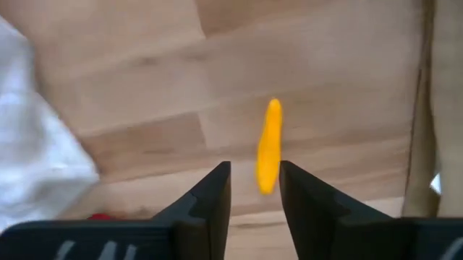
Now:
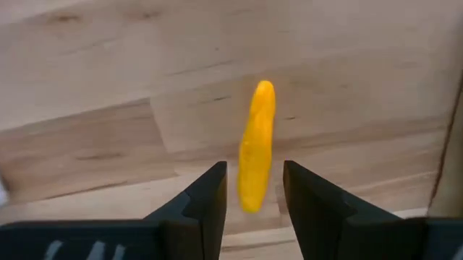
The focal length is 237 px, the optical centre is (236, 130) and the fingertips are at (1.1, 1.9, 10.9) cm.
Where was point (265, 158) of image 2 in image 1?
[275, 155]
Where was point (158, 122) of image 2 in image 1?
[202, 128]
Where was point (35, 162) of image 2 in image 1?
[115, 155]
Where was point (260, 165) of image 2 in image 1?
[272, 159]
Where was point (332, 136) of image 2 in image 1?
[326, 138]
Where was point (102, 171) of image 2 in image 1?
[161, 162]
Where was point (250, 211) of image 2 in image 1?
[265, 193]
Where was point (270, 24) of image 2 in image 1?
[281, 63]
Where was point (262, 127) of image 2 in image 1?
[273, 132]
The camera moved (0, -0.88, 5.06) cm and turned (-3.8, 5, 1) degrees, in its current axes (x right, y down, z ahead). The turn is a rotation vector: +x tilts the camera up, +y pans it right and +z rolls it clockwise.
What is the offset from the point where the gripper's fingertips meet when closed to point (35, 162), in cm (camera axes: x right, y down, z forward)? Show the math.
Match in image 1: (115, 155)
Lens distortion: small
Without the rotation = (115, 155) rotated by (3.8, -5, -1) degrees = (89, 142)
Parallax in x = 89 - 35 = 54 px
Pixels from centre = 89 - 236 = -147 px
Depth = (focal length × move right - pixels from centre × move ahead) / parallax = (237 × 0 - (-147) × 5.06) / 54 = (0 - (-743.82)) / 54 = 743.82 / 54 = 13.8 cm
Right of the camera ≈ -11.9 cm
Down from the camera ≈ 1.9 cm
From the fingertips = (right, down, depth) - fingertips = (-11.9, 1.9, 13.8) - (1.1, 1.9, 10.9) = (-13.0, 0.0, 2.9) cm
Is that point where the fingertips would close? no
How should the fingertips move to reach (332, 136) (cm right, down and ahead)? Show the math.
Match in image 1: (326, 138)
Lens distortion: small
Without the rotation = (326, 138) rotated by (3.8, -5, -1) degrees = (303, 121)
Parallax in x = 303 - 332 = -29 px
Pixels from centre = 303 - 236 = 67 px
Depth = (focal length × move right - pixels from centre × move ahead) / parallax = (237 × 0 - 67 × 5.06) / (-29) = (0 - 339.02) / (-29) = -339.02 / (-29) = 11.7 cm
Right of the camera = (x - centre x) × depth / focal length = (332 - 236) × 11.7 / 237 = 4.7 cm
Down from the camera = (y - centre y) × depth / focal length = (136 - 130) × 11.7 / 237 = 0.3 cm
From the fingertips = (right, down, depth) - fingertips = (4.7, 0.3, 11.7) - (1.1, 1.9, 10.9) = (3.6, -1.6, 0.8) cm
Is that point where the fingertips would close? maybe
